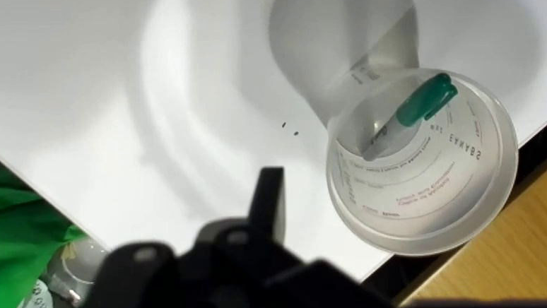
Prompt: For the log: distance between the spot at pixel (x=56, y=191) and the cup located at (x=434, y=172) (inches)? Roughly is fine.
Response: 9

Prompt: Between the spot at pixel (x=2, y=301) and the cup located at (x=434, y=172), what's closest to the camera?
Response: cup located at (x=434, y=172)

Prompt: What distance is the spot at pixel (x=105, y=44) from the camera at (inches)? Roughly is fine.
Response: 13

